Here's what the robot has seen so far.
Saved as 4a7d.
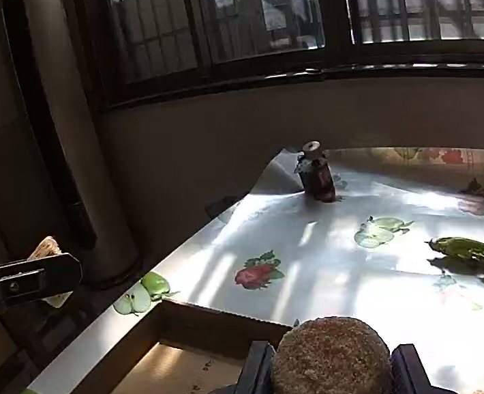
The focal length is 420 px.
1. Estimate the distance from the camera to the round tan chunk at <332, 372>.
0.10m
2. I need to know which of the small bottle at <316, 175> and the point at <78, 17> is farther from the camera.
the point at <78, 17>
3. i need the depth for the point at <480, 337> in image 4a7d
0.36m
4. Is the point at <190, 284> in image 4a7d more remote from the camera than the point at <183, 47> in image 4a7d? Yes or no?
no
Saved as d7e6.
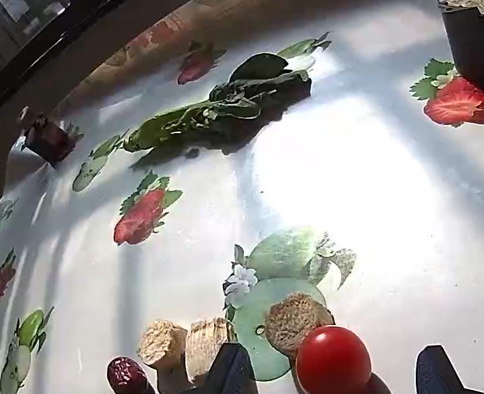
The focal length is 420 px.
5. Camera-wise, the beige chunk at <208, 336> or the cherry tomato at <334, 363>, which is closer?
the cherry tomato
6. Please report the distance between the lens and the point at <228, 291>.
0.23m
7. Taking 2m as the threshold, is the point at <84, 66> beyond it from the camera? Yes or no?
no
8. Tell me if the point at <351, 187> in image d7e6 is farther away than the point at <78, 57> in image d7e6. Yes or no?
no
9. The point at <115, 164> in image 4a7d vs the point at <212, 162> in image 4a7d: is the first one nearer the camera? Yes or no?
no
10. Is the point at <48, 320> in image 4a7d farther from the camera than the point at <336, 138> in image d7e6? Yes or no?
yes
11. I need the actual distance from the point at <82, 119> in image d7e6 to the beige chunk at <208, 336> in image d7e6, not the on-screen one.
0.57m
